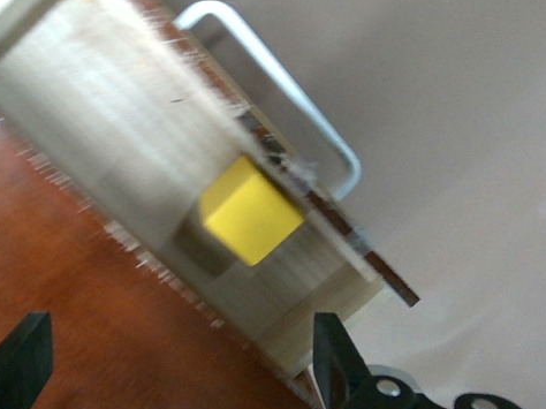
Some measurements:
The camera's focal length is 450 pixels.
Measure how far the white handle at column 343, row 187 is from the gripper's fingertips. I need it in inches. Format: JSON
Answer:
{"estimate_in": 13.9}
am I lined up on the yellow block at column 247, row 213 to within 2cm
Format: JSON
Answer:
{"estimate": false}
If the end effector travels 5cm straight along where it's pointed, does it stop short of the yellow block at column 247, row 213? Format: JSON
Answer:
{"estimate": true}
